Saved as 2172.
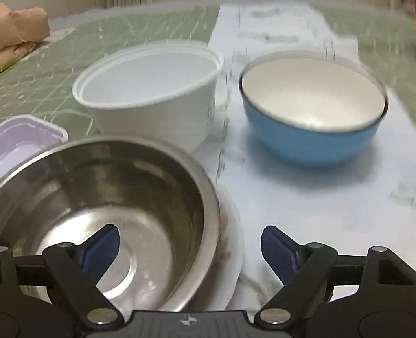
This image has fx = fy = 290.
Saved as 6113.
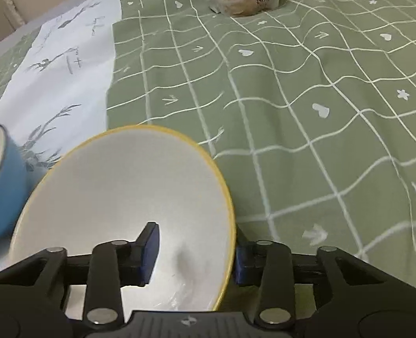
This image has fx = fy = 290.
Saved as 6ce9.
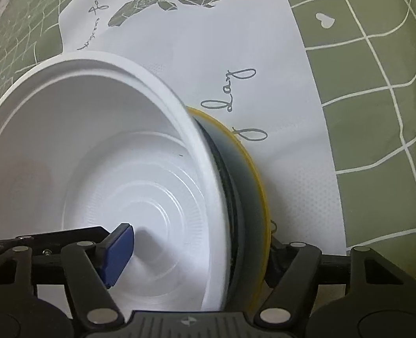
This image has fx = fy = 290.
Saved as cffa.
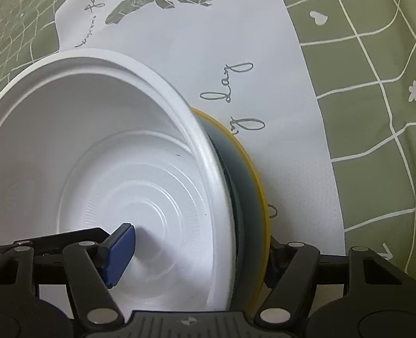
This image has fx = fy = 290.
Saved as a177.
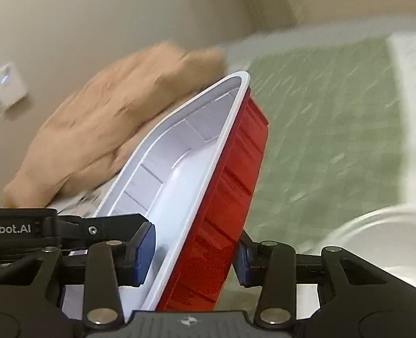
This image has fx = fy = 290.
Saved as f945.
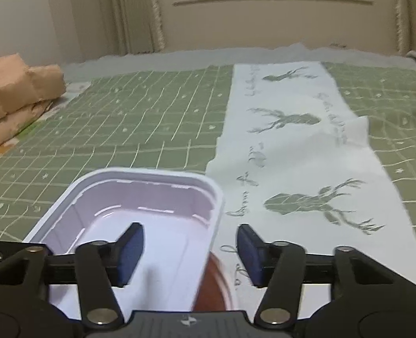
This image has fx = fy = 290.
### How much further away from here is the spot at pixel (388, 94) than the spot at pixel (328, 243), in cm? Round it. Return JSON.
{"estimate_cm": 36}

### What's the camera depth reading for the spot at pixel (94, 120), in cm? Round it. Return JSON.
{"estimate_cm": 72}

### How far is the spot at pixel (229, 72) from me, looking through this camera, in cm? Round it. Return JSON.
{"estimate_cm": 93}

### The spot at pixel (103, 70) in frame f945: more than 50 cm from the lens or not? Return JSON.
{"estimate": true}

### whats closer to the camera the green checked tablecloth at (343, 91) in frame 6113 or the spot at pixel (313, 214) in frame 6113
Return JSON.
{"estimate": "spot at pixel (313, 214) in frame 6113"}

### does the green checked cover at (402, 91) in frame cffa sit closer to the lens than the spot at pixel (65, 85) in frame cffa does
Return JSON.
{"estimate": false}

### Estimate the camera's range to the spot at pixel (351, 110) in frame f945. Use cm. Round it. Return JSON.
{"estimate_cm": 64}

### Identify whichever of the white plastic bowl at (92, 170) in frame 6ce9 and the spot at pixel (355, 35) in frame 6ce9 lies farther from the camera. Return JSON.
{"estimate": "spot at pixel (355, 35) in frame 6ce9"}

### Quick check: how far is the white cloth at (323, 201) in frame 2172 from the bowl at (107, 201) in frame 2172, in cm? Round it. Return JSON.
{"estimate_cm": 17}

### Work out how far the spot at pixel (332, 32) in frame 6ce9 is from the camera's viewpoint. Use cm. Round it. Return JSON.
{"estimate_cm": 19}

